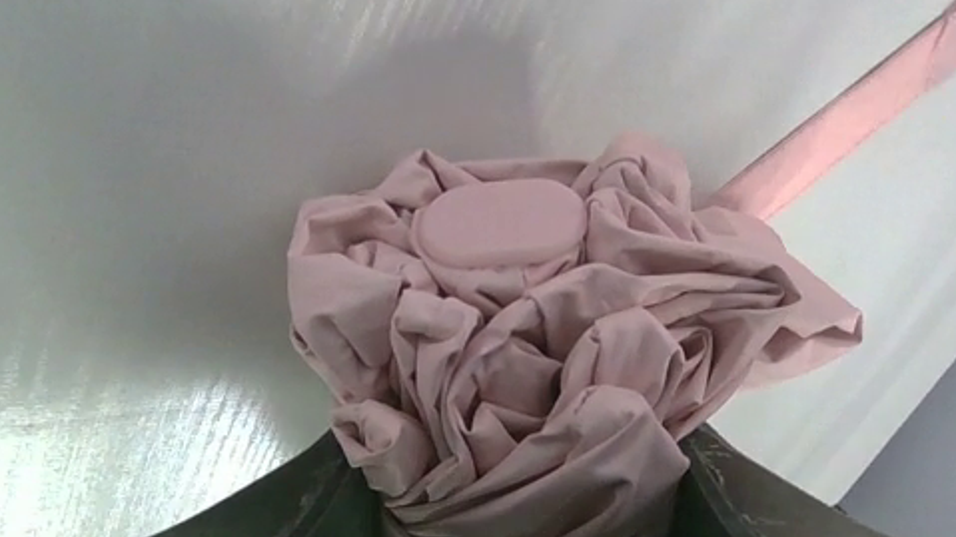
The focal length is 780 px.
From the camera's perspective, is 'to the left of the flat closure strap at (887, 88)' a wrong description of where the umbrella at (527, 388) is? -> No
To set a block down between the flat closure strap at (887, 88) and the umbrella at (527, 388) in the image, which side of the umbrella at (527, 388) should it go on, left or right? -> Right
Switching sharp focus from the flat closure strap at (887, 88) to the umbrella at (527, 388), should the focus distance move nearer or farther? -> Nearer
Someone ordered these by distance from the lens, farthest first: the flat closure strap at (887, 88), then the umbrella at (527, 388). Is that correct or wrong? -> Correct
